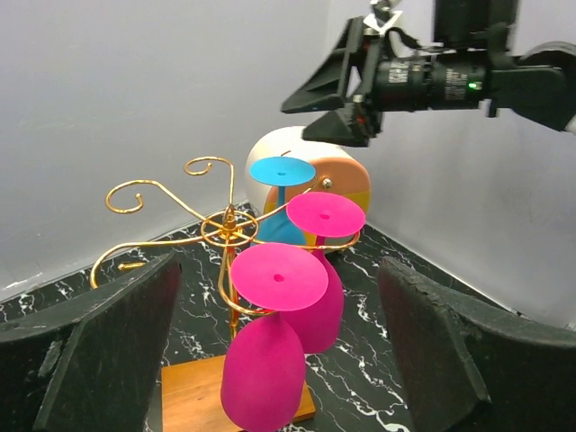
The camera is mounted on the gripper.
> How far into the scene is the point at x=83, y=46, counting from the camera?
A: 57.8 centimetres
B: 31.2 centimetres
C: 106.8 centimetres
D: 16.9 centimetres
A: 57.8 centimetres
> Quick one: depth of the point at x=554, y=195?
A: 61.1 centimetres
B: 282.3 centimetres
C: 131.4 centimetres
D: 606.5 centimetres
A: 61.1 centimetres
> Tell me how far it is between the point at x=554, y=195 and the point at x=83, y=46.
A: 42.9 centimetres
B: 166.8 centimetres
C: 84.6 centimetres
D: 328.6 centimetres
C: 84.6 centimetres
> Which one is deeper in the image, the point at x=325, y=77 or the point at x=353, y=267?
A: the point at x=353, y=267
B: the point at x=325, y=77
A: the point at x=353, y=267
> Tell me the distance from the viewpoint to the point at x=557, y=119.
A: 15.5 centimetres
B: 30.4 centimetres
B: 30.4 centimetres
